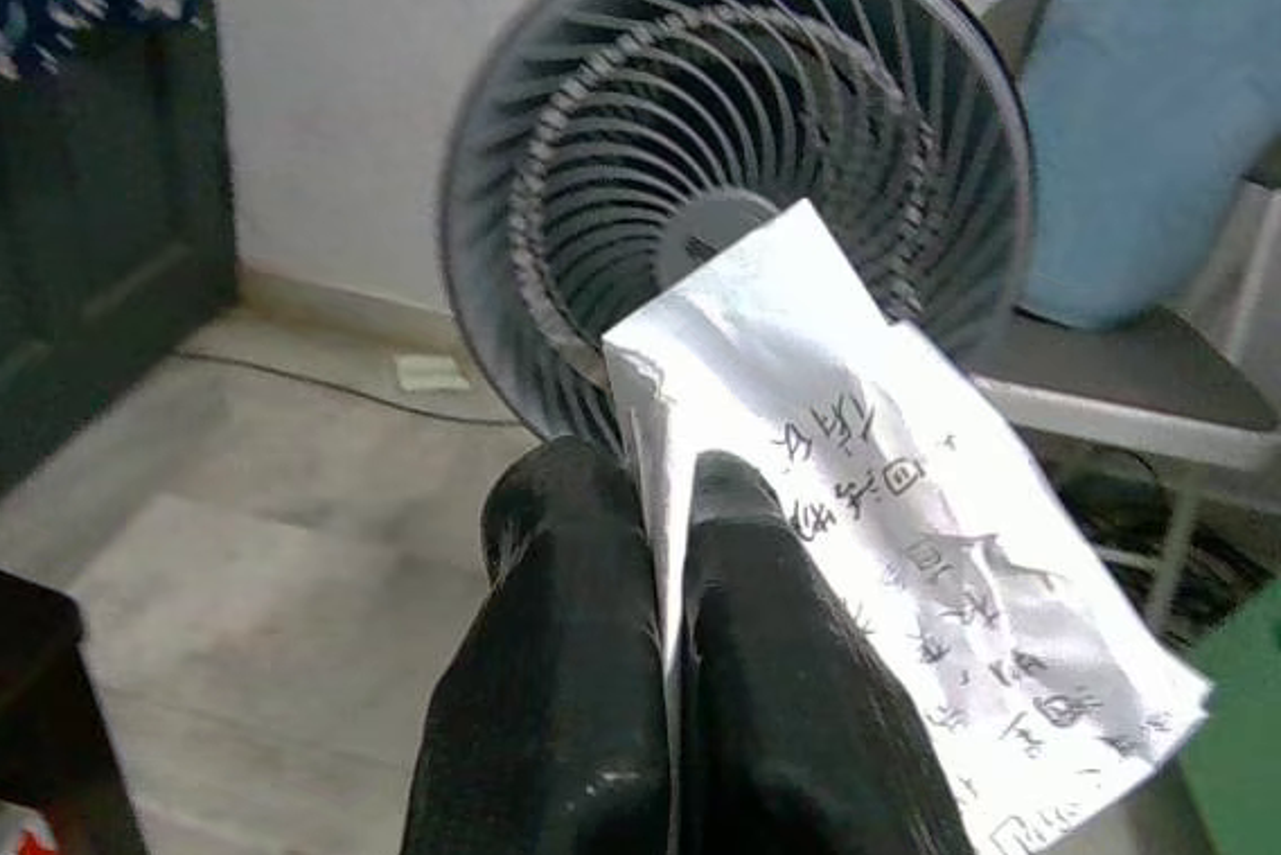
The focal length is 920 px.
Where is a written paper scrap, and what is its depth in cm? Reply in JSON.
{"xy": [1052, 702], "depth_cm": 10.0}
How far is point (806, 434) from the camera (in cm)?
10.0
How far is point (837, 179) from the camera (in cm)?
38.5
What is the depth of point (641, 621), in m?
0.064
